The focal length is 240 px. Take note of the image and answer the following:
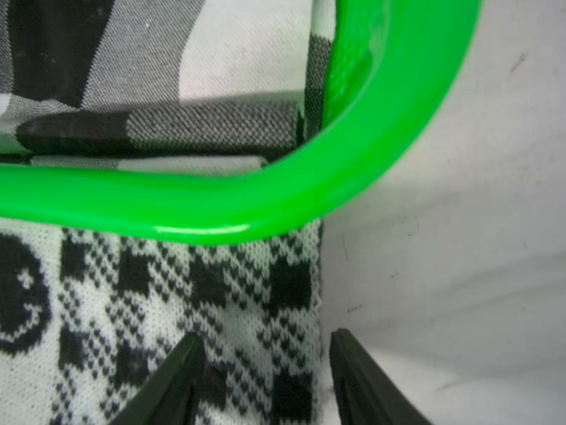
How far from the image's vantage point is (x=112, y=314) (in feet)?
0.362

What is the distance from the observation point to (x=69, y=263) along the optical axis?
0.376 feet

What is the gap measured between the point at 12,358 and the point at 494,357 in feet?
0.851

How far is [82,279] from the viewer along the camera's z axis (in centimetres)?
11.4

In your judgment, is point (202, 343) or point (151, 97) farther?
point (151, 97)

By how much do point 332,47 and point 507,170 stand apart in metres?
0.115

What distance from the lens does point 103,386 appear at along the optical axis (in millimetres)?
113

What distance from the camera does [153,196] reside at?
0.217 feet

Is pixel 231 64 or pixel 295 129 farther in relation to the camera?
pixel 231 64

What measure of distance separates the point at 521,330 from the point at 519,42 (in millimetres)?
149

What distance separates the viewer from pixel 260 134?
95 mm

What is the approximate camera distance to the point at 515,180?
0.140m

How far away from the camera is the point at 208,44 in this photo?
13.0 cm

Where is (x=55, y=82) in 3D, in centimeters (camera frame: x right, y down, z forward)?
(-15.9, -8.4, 15.2)

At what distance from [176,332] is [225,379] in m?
0.030

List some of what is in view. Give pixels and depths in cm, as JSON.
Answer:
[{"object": "smiley scarf", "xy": [149, 294], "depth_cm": 10.9}]

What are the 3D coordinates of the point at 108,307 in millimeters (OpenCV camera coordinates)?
(-86, 43, 111)

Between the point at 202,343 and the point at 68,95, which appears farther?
the point at 68,95
